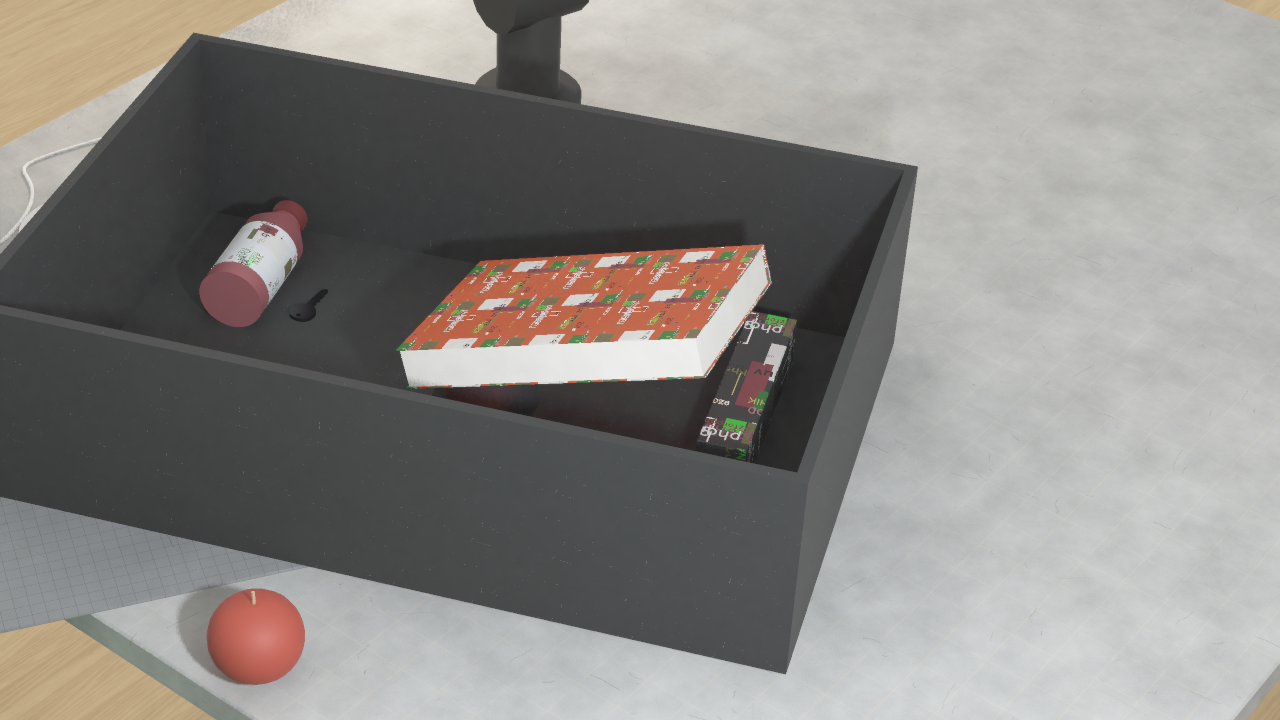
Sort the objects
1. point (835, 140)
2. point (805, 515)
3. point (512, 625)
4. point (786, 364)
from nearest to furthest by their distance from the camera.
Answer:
point (805, 515) < point (512, 625) < point (786, 364) < point (835, 140)

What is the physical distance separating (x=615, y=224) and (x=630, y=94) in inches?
13.11

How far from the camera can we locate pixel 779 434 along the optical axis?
187.6 cm

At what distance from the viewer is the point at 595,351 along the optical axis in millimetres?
1705

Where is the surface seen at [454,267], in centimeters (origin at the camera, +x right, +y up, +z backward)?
(-15.4, 7.7, -203.3)

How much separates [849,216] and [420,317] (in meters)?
0.356

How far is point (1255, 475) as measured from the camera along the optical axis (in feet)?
6.143

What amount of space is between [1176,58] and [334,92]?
0.874m

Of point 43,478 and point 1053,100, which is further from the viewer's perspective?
point 1053,100

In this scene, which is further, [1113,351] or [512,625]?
[1113,351]

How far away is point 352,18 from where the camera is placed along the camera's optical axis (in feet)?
7.771

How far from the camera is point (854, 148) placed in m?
2.222

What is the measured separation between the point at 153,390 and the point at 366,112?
39.1 cm

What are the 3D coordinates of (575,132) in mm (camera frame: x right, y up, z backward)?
(-51, 180, -1935)

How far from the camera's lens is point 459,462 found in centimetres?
163.9

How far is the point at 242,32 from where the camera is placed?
92.01 inches

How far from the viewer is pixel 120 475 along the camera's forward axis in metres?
1.733
